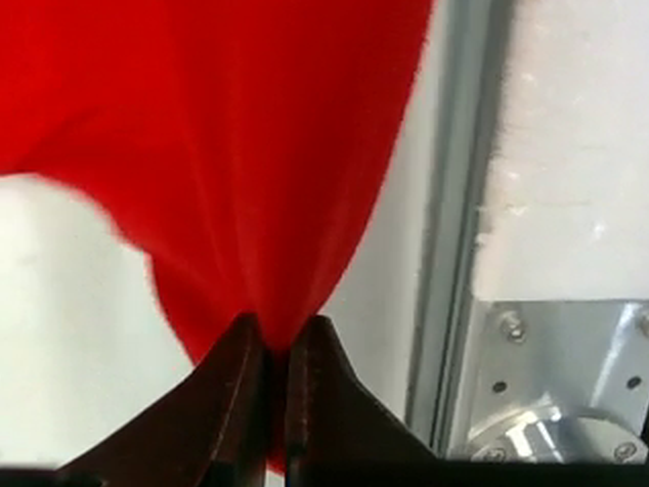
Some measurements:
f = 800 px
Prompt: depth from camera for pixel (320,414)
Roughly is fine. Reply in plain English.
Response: Its depth is about 95 mm.

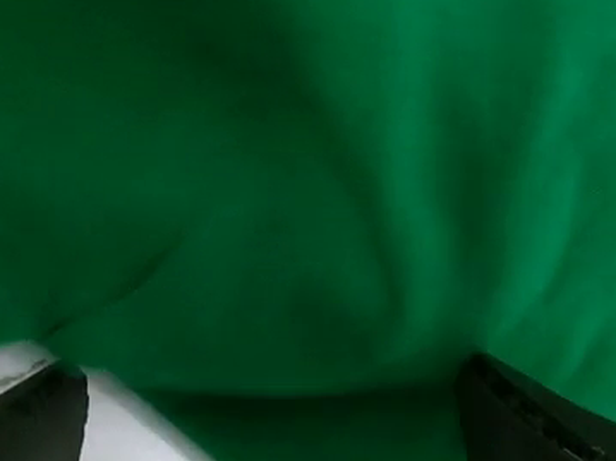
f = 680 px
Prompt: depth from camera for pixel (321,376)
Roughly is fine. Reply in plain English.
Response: Its depth is about 155 mm.

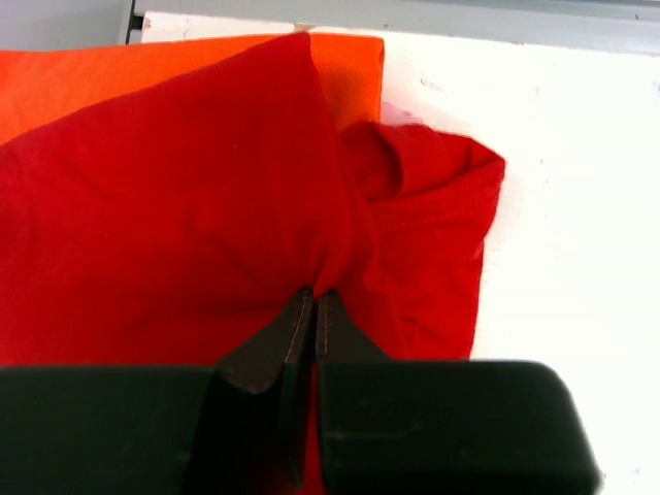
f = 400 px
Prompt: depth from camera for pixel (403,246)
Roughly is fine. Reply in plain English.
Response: Its depth is about 146 mm.

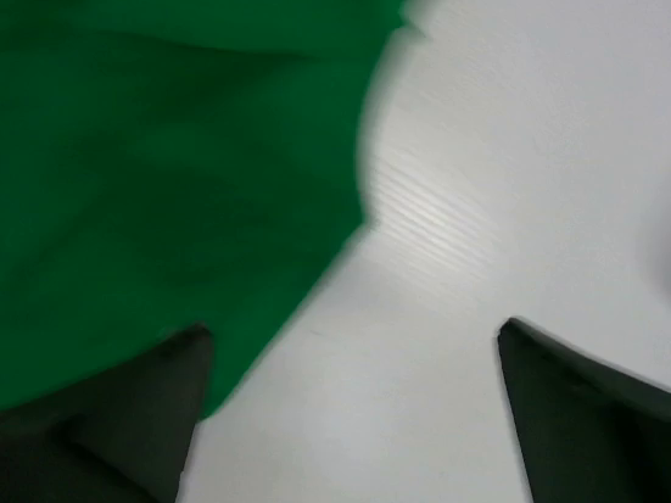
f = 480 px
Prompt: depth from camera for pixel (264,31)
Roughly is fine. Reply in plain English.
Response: Its depth is about 265 mm.

